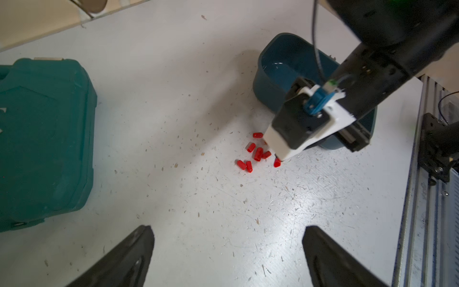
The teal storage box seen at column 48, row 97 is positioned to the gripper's left.
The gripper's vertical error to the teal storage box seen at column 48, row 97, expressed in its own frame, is 4.6 centimetres up.
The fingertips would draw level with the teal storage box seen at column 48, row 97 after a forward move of 13.2 centimetres.
